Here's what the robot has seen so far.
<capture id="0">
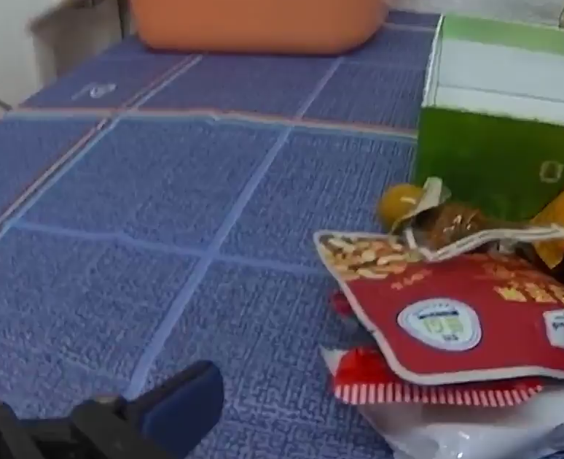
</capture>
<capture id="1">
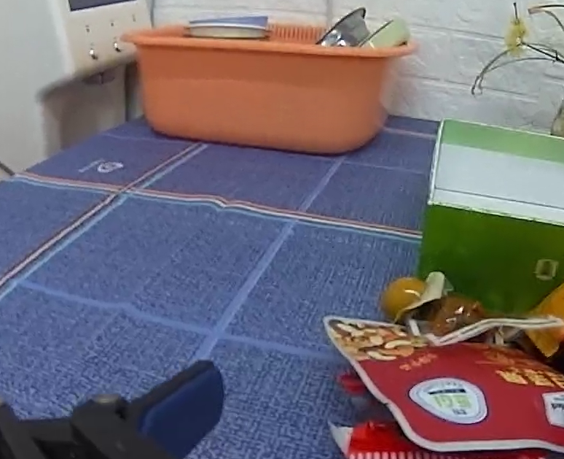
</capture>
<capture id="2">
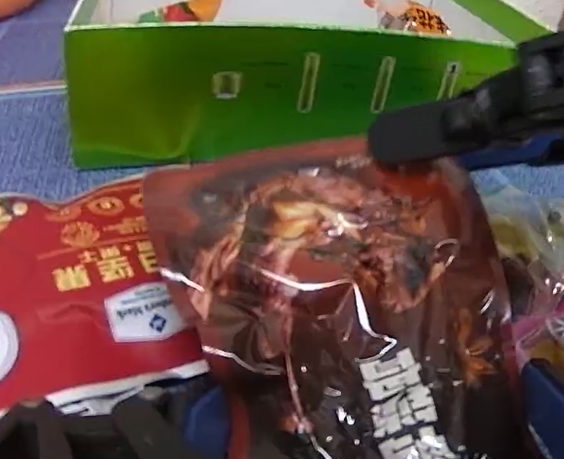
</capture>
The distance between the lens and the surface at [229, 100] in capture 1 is 54.8 centimetres.
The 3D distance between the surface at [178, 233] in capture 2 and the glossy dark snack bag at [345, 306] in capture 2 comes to 5.1 centimetres.
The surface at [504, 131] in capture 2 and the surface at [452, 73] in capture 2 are 12.3 centimetres apart.
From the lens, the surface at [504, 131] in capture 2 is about 13.9 centimetres away.
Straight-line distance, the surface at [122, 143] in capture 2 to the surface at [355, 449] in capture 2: 17.5 centimetres.
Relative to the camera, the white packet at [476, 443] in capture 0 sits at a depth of 15.6 centimetres.
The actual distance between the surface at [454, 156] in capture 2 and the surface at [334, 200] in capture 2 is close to 4.3 centimetres.
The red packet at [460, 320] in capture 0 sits 16.8 centimetres from the camera.
